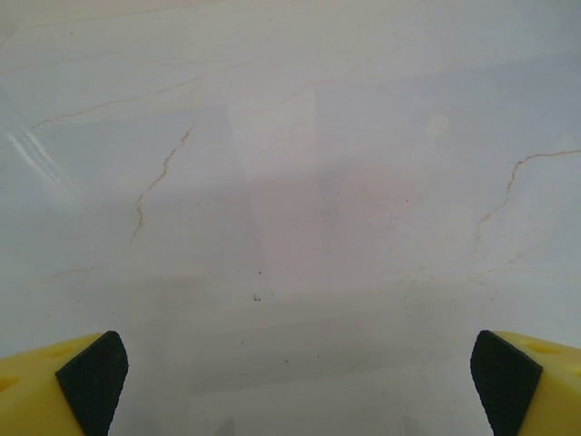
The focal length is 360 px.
the spot at <165, 235> camera range (cm): 19.4
further back: the spot at <170, 336> or the spot at <218, 54>: spot at <218, 54>
depth reading for the spot at <485, 25> (cm): 30.4
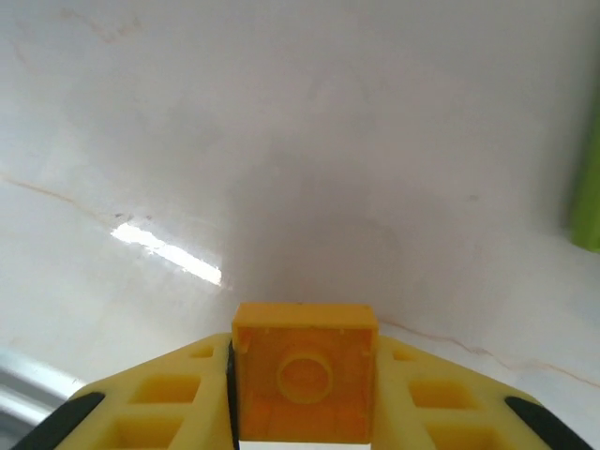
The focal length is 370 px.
the spot at <147, 29> camera range (cm): 9.9
further back: the spot at <18, 431> or the spot at <203, 409>: spot at <18, 431>
depth reading for the spot at <532, 111> (cm): 9.8
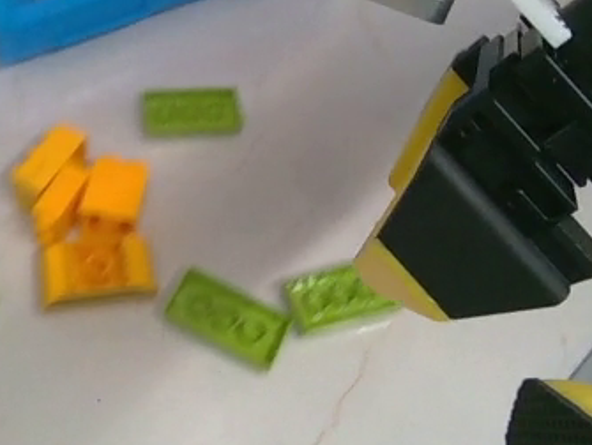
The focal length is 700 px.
the spot at <363, 66> camera range (cm): 51.7
further back: the spot at <301, 45> or the spot at <248, 182>: spot at <301, 45>
depth reading for the spot at <244, 401> (cm): 36.7
